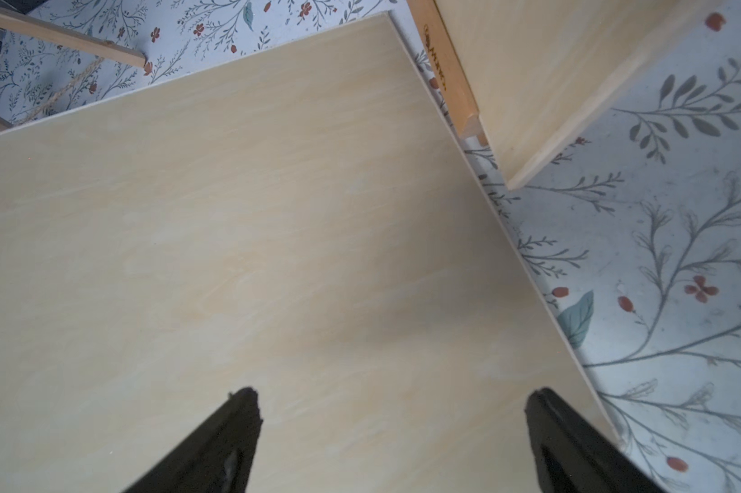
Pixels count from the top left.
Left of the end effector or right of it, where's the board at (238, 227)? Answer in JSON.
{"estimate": "left"}
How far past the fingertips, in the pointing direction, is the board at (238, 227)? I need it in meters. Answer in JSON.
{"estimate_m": 0.12}
